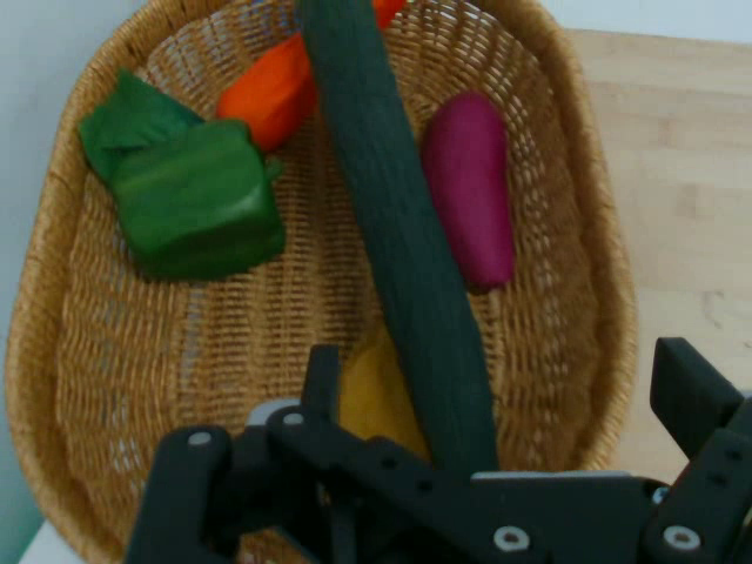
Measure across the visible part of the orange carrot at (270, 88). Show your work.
Physical size ~ 4.1 cm
Opposite edges: (251, 67), (302, 121)
Size in the image = sqrt((302 - 251)**2 + (121 - 67)**2) = 74 px
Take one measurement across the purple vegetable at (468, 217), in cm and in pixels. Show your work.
Physical size ~ 10.9 cm
Opposite edges: (461, 95), (473, 288)
Size in the image = sqrt((473 - 461)**2 + (288 - 95)**2) = 193 px
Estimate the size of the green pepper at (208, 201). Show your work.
Physical size ~ 7.5 cm
Opposite edges: (121, 227), (269, 184)
Size in the image = sqrt((269 - 121)**2 + (227 - 184)**2) = 154 px
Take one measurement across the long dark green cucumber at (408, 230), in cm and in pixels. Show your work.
Physical size ~ 3.1 cm
Opposite edges: (366, 244), (438, 221)
Size in the image = sqrt((438 - 366)**2 + (244 - 221)**2) = 76 px
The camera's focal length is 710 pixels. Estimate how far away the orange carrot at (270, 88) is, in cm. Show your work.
Depth = focal length * physical size / size in the image = 710 * 4.1 / 74 = 39.3 cm
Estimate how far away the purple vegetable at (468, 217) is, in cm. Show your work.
Depth = focal length * physical size / size in the image = 710 * 10.9 / 193 = 40.1 cm
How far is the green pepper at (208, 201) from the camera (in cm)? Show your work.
Depth = focal length * physical size / size in the image = 710 * 7.5 / 154 = 34.6 cm
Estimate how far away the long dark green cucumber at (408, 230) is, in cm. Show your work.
Depth = focal length * physical size / size in the image = 710 * 3.1 / 76 = 29.0 cm
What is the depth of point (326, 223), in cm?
40.8
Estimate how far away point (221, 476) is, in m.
0.124
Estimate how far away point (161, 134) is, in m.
0.392
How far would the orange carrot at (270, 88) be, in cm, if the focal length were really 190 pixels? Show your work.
Depth = focal length * physical size / size in the image = 190 * 4.1 / 74 = 10.5 cm
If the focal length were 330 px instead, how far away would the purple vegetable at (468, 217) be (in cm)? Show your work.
Depth = focal length * physical size / size in the image = 330 * 10.9 / 193 = 18.6 cm
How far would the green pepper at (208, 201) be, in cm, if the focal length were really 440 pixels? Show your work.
Depth = focal length * physical size / size in the image = 440 * 7.5 / 154 = 21.4 cm
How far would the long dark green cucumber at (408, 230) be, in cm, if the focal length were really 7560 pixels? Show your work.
Depth = focal length * physical size / size in the image = 7560 * 3.1 / 76 = 308.4 cm
